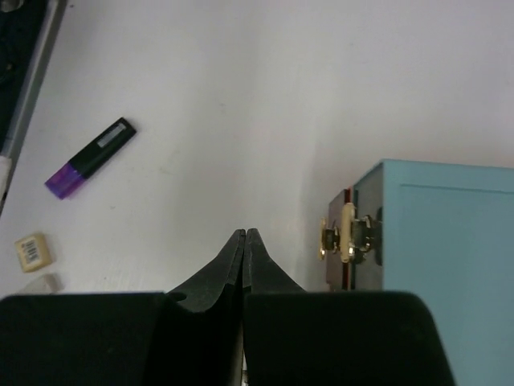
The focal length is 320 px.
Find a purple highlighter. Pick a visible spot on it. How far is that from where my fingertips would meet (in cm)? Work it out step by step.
Where the fingertips would meet: at (247, 236), depth ≈ 14.9 cm
Purple highlighter: at (106, 145), depth ≈ 32.8 cm
Ahead = object depth - fingertip depth = 32.8 - 14.9 = 17.9 cm
Right of the fingertips ≈ -15.3 cm
Down from the fingertips ≈ -7.1 cm
Distance = √(ahead² + right² + down²) = √(17.9² + (-15.3)² + (-7.1)²) = 24.6 cm
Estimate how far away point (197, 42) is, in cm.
36.5
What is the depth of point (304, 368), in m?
0.029
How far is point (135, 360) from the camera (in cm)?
3.0
